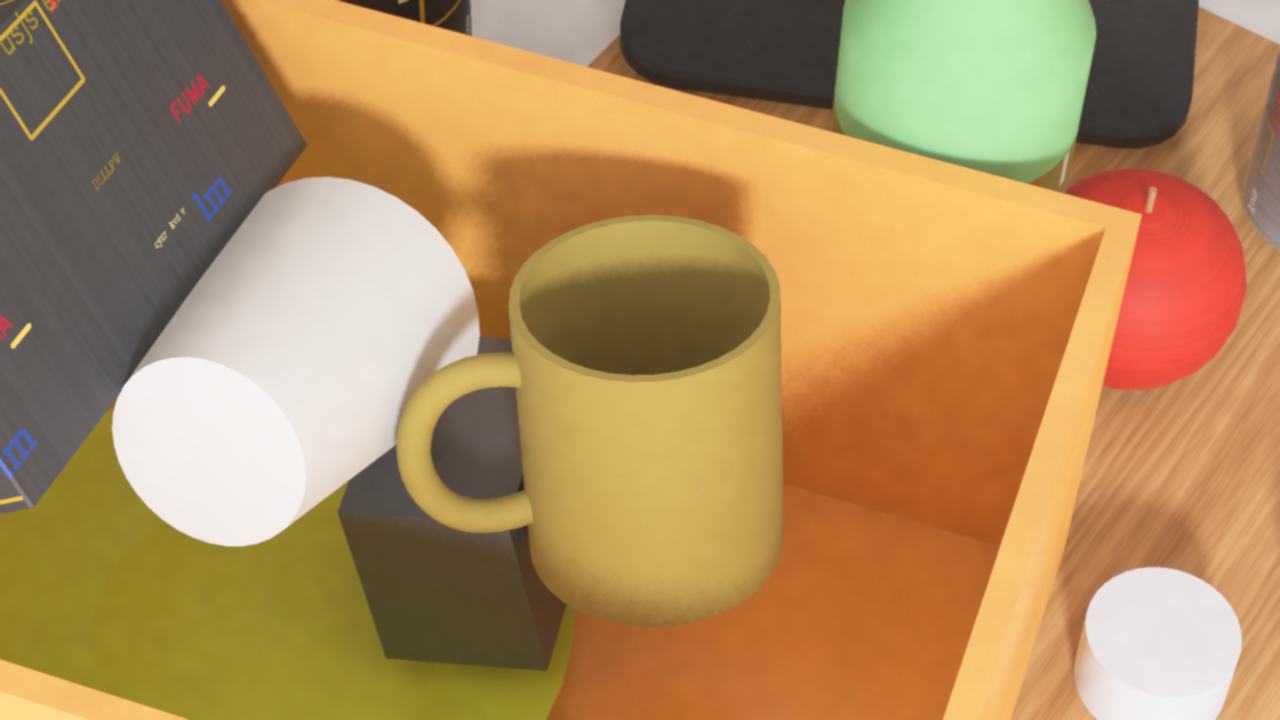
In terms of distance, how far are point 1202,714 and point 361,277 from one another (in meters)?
0.308

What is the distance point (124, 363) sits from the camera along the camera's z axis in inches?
32.01

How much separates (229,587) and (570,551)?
0.532 feet

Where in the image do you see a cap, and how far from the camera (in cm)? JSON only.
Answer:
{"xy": [1157, 648], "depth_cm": 93.2}

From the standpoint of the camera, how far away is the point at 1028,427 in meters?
0.934

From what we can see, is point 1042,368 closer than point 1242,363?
Yes

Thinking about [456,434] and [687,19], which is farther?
[687,19]

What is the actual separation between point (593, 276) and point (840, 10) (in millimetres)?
304

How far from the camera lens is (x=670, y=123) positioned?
0.883 metres

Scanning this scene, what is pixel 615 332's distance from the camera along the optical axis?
0.882 meters

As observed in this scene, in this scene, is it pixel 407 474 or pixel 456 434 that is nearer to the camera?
pixel 407 474

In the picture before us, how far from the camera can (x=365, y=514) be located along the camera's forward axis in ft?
2.893

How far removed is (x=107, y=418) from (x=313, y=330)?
201 mm

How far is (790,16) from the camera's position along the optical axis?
3.712ft

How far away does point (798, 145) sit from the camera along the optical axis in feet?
2.858

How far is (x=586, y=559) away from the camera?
0.849m

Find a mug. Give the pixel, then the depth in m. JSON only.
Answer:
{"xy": [632, 451], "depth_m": 0.816}

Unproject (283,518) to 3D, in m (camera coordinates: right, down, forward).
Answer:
(-0.099, 0.044, 0.812)

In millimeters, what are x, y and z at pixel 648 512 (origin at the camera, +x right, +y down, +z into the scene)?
(2, 43, 830)
